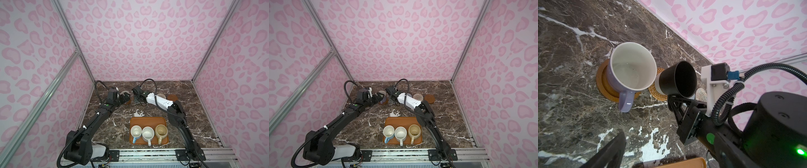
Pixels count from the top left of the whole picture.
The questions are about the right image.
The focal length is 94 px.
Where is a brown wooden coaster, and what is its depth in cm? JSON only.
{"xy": [603, 85], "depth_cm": 20.9}
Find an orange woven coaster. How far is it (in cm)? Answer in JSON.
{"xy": [657, 94], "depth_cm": 29.8}
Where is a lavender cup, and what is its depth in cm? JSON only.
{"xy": [631, 68], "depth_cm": 25.4}
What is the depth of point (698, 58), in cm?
51.0
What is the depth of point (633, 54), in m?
0.206
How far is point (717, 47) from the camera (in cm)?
54.1
